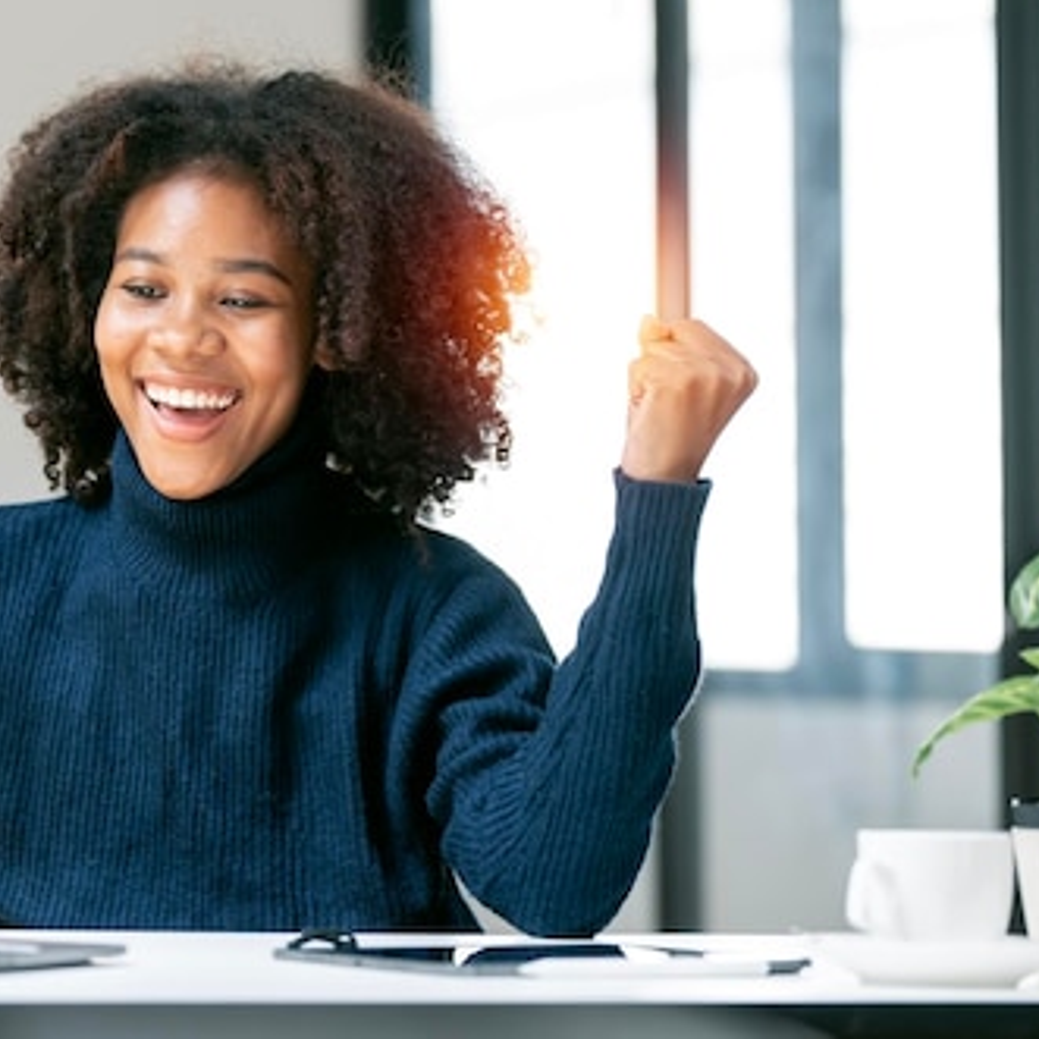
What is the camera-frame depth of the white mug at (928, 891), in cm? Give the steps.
Edges: (846, 885), (1014, 883)
Real span across the view ≈ 10.4 cm
Span in the image = √((1014 - 846)² + (885 - 883)²) = 168 px
Focal length ≈ 4190 px
Depth = focal length · real span / span in the image = 4190 · 10.4 / 168 = 259.4 cm
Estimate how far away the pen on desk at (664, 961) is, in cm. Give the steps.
Edges: (524, 963), (811, 961)
Real span across the view ≈ 17.1 cm
Span in the image = √((811 - 524)² + (963 - 961)²) = 287 px
Depth = focal length · real span / span in the image = 4190 · 17.1 / 287 = 249.6 cm
